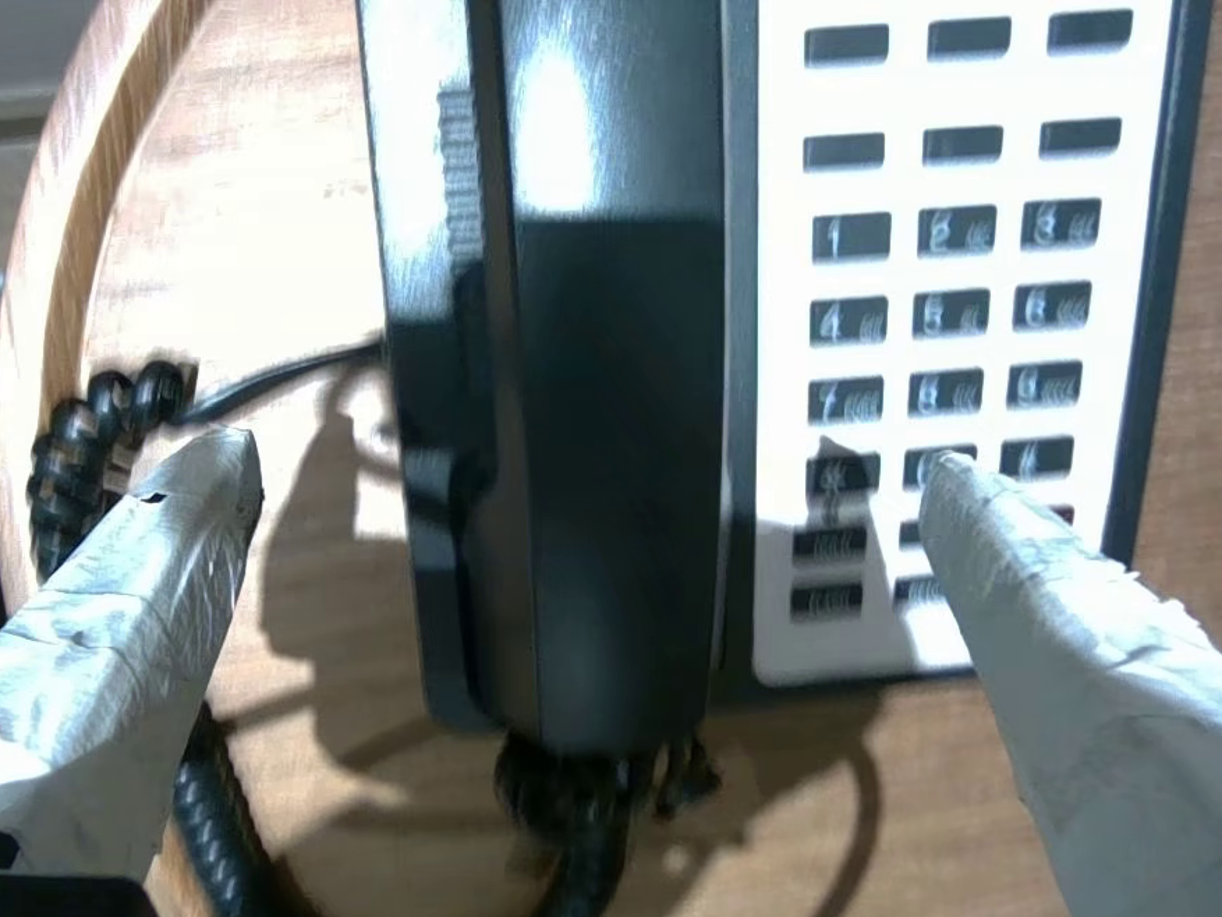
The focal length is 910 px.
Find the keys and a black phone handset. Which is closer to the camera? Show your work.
Keys: at (949, 314), depth ≈ 16.7 cm
Black phone handset: at (588, 420), depth ≈ 13.3 cm
Depths: 13.3 < 16.7
Closer: black phone handset
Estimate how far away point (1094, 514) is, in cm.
18.1
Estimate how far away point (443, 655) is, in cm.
18.4
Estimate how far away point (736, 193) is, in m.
0.160
